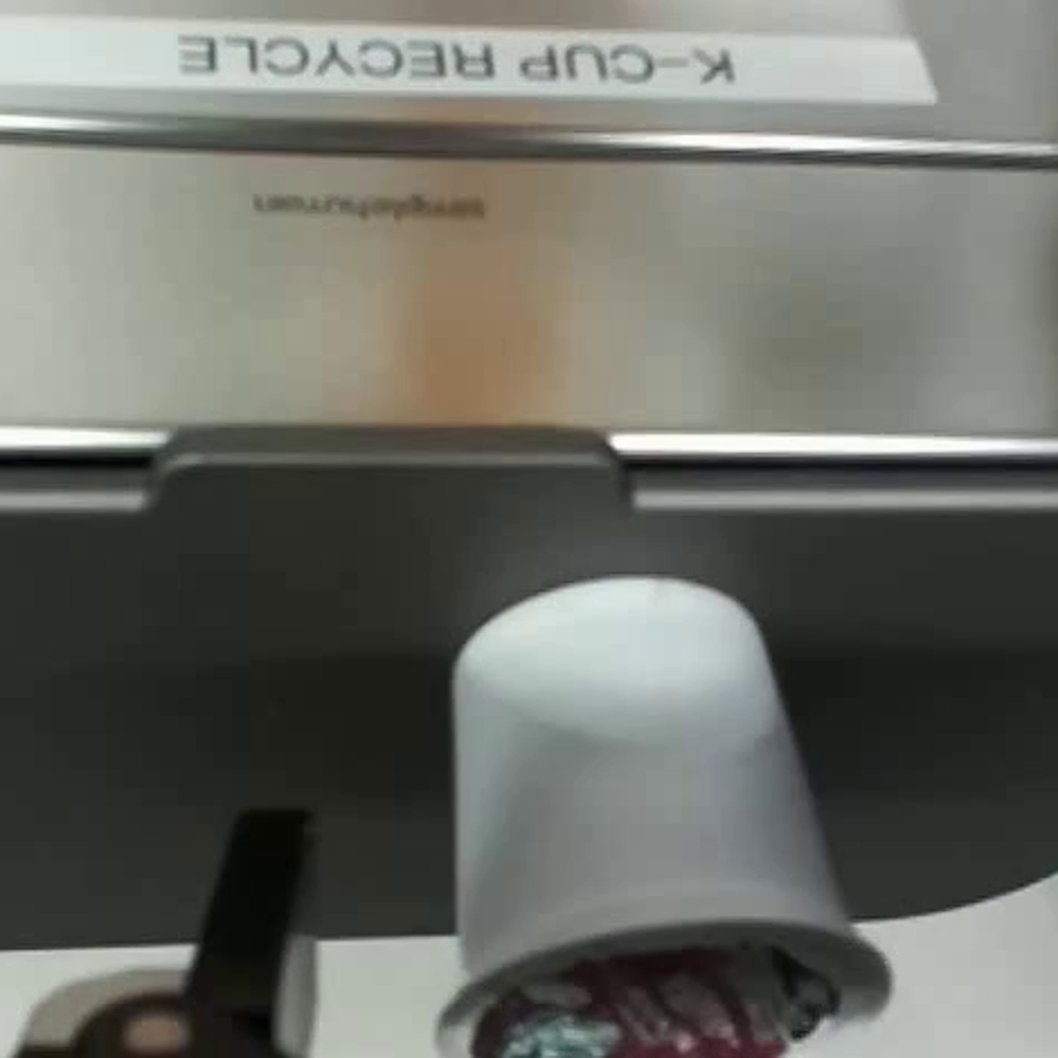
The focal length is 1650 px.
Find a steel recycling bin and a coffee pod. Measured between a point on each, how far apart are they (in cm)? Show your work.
Steel recycling bin: at (316, 314), depth ≈ 17.7 cm
Coffee pod: at (622, 788), depth ≈ 16.9 cm
Offset across the image ≈ 6.0 cm
Depth offset = 17.7 − 16.9 = 0.8 cm
Total distance = √(offset across the image² + depth offset²) = √(6.0² + 0.8²) = 6.1 cm
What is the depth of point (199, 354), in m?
0.172
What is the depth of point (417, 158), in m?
0.191
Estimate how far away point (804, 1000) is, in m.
0.179
